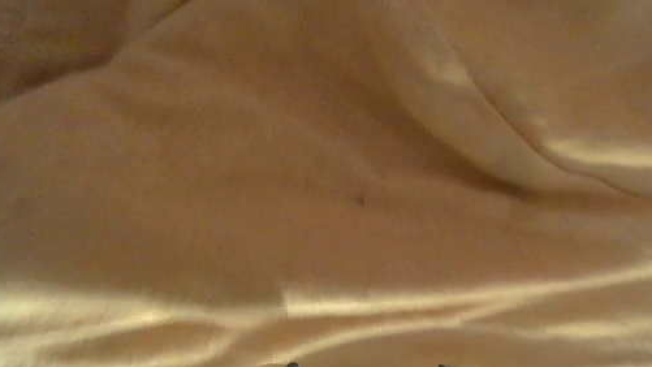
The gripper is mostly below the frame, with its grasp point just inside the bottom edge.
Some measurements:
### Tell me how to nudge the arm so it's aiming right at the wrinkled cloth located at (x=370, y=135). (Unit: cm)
right 0.0 / up 3.3

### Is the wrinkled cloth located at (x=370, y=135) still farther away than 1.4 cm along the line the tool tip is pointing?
Yes

